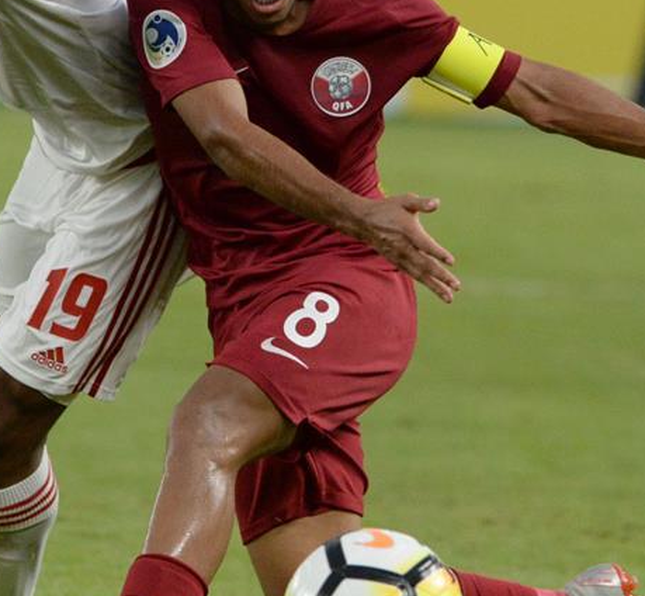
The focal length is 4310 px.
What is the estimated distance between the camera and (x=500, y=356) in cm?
1971

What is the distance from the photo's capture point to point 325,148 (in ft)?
32.2

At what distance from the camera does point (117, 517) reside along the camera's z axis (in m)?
13.8

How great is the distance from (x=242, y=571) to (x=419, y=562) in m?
4.32

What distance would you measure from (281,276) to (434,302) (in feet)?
42.8

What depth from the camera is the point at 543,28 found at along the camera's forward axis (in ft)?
132

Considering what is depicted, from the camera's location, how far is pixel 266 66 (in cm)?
962

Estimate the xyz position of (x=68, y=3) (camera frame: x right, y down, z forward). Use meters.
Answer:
(-0.58, -0.68, 9.88)

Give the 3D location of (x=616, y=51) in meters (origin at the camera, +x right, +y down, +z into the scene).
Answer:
(2.72, -2.28, 39.93)

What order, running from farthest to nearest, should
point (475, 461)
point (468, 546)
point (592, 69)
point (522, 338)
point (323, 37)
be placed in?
point (592, 69)
point (522, 338)
point (475, 461)
point (468, 546)
point (323, 37)

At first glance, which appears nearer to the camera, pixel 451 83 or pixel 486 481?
pixel 451 83

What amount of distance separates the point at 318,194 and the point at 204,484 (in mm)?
633

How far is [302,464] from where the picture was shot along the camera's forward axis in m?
9.71

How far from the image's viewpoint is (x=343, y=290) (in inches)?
376

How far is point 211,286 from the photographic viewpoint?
32.7 ft

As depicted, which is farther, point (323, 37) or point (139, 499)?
point (139, 499)

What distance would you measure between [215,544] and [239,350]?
56 cm

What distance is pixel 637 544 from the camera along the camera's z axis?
13485 mm

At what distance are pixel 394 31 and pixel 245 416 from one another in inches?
47.5

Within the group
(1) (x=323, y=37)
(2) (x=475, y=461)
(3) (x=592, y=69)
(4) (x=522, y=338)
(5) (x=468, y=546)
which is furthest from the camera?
(3) (x=592, y=69)

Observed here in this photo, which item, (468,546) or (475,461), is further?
(475,461)

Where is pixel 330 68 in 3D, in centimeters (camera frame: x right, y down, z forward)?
(2, -52, 969)

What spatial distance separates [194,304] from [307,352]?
43.8ft
